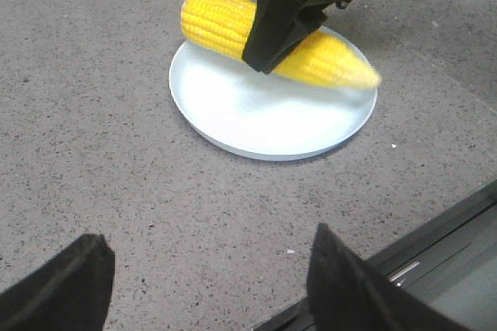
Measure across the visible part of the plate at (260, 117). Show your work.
Real size: about 15.5 cm
Edge pixels: (170, 87), (353, 133)
Size in the image = sqrt((353 - 170)^2 + (133 - 87)^2) = 189 px
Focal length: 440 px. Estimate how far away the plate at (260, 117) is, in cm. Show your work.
Depth = focal length * real size / size in the image = 440 * 15.5 / 189 = 36.1 cm
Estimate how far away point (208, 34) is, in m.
0.385
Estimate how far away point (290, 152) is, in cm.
34.3
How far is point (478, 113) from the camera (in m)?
0.385
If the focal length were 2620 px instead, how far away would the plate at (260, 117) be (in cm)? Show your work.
Depth = focal length * real size / size in the image = 2620 * 15.5 / 189 = 214.9 cm
